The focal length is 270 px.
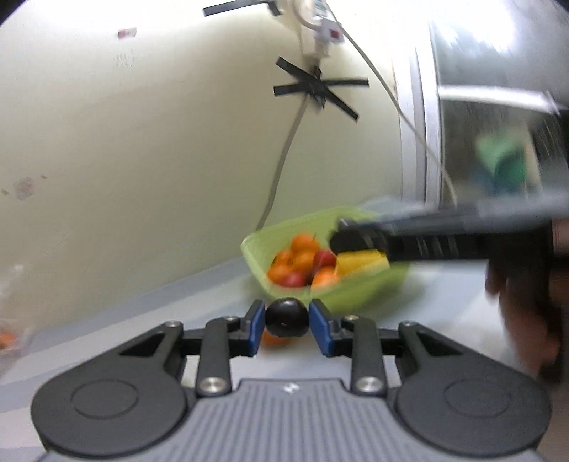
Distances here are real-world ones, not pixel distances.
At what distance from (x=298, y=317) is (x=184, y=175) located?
0.993 ft

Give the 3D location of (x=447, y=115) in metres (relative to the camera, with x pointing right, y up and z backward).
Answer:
(0.373, 0.303, -0.493)

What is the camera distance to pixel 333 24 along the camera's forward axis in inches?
12.37

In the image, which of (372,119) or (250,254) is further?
(372,119)

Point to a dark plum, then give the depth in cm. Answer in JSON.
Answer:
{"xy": [286, 317], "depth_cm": 13.9}

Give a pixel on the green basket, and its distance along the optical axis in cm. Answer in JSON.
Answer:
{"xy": [261, 249], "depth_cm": 35.8}

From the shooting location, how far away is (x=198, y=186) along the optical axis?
0.37 metres

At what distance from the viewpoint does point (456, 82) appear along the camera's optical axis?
17.05 inches

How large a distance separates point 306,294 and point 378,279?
74mm

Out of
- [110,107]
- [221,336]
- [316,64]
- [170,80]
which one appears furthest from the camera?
[316,64]

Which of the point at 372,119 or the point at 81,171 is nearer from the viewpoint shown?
the point at 81,171

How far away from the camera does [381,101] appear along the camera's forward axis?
51.5cm

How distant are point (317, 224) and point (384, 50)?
47.3 cm

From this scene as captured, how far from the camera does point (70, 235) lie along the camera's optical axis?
282 millimetres

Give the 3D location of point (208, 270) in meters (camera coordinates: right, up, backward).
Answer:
(-0.132, -0.043, -0.411)

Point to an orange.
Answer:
[276, 339]

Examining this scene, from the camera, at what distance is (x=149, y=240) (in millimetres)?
355

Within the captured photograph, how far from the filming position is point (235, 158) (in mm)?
391

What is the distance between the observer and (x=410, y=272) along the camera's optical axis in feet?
0.99

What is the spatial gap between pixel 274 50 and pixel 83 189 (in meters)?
0.37
